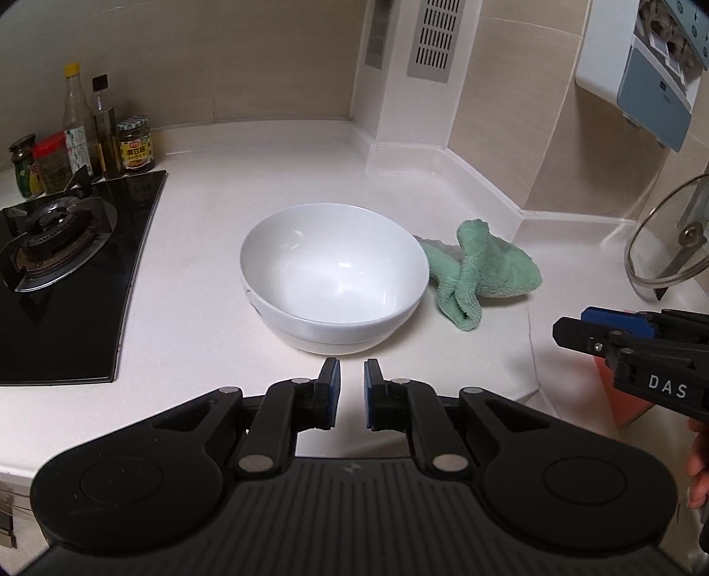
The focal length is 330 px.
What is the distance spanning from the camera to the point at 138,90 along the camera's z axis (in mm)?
436

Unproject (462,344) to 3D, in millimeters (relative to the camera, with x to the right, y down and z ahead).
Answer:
(106, 49, 321)

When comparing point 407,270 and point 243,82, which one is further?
point 243,82

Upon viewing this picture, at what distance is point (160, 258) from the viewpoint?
0.34m

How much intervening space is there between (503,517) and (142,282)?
37.9 centimetres

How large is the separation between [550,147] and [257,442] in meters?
0.48

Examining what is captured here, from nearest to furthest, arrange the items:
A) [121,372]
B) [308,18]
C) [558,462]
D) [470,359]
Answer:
[558,462] → [121,372] → [470,359] → [308,18]

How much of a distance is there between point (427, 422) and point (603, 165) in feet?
1.93

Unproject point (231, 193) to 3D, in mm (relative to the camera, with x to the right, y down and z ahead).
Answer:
(-191, -155, 460)

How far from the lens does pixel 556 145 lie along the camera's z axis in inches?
14.39

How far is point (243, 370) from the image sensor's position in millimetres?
264

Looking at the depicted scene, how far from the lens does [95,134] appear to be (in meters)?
0.39

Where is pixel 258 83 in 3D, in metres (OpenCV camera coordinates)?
(-0.192, -0.410, 0.524)

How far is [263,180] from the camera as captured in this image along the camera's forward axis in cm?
50.4

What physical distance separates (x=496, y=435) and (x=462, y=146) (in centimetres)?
59.0

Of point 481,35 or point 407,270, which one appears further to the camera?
point 481,35

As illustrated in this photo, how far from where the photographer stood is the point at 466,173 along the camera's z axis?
0.53 meters

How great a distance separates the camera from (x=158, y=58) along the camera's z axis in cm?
40.9

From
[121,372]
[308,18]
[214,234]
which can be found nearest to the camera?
[121,372]

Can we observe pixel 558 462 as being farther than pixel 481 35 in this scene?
No

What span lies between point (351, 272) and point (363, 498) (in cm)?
29.2

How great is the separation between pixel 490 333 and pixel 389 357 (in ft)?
0.40

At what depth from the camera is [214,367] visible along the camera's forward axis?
259mm
